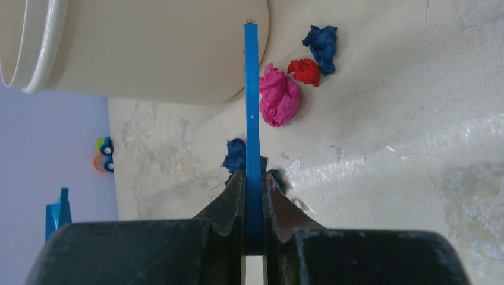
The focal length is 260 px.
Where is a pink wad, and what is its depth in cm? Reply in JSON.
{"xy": [279, 89], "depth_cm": 30.7}
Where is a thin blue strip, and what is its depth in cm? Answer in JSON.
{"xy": [252, 171], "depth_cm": 13.9}
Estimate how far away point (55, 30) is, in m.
0.179
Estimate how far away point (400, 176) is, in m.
0.244
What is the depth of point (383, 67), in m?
0.254
